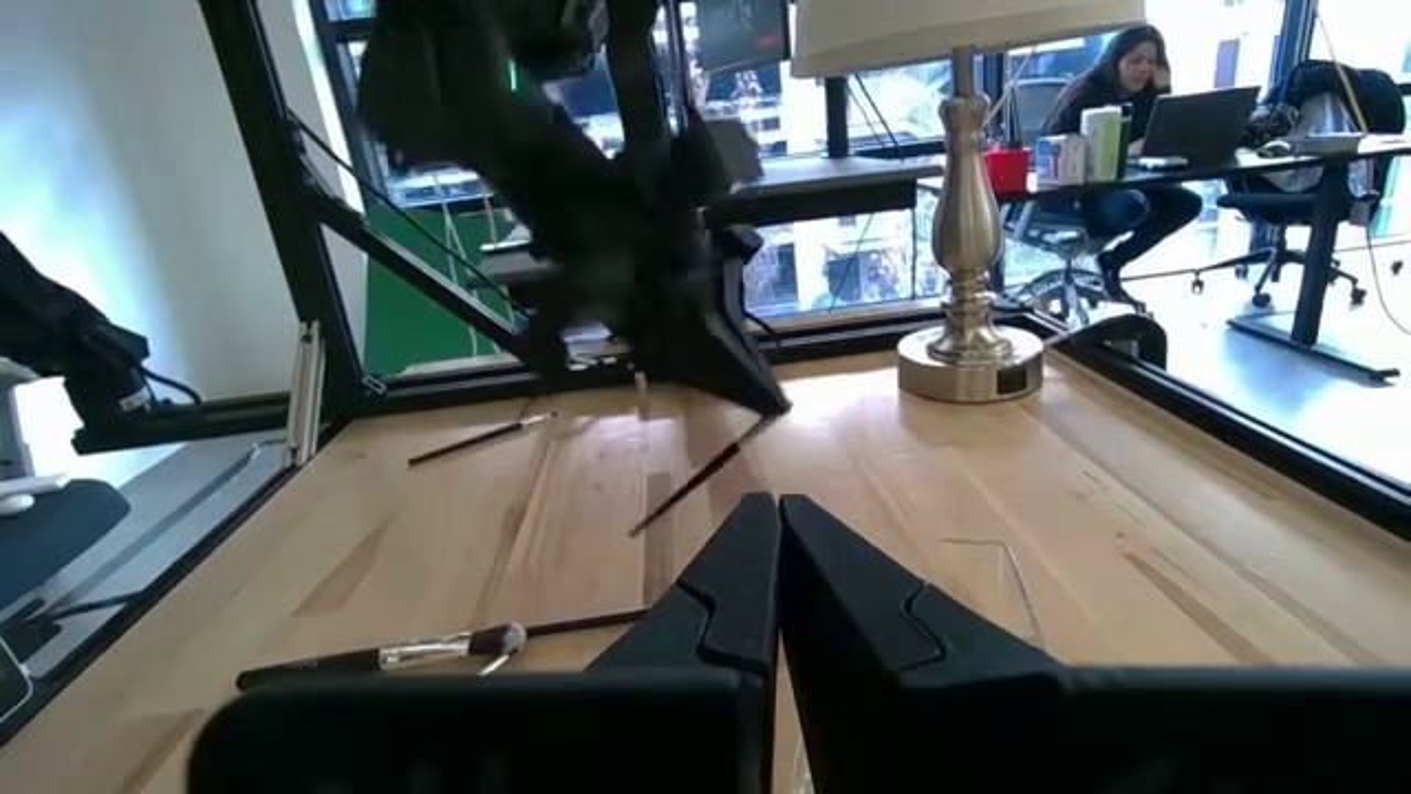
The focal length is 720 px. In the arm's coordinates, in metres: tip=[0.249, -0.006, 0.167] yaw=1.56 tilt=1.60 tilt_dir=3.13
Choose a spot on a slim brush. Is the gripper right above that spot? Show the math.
Slim brush: pixel (706, 468)
Where the gripper would land: below the picture
Error right in the picture ≈ -0.044 m
Error up in the picture ≈ 0.408 m
Picture right, in the arm's axes = (cos(yaw), sin(yaw)) = (cos(1.56), sin(1.56)) = (0.011, 1.000)
Picture up, in the arm's axes = (-sin(yaw), cos(yaw)) = (-1.000, 0.011)
Move = error right × picture right + error up × picture up = -0.044 × (0.011, 1.000) + 0.408 × (-1.000, 0.011) = (-0.408, -0.040) m
Goal = tip + move = (0.249, -0.006) + (-0.408, -0.040) = (-0.159, -0.046) m
Length of the move = √((-0.408)² + (-0.040)²) = 0.410 m
Lined up (within 0.02 m)? 0.410 ≥ 0.02, so no
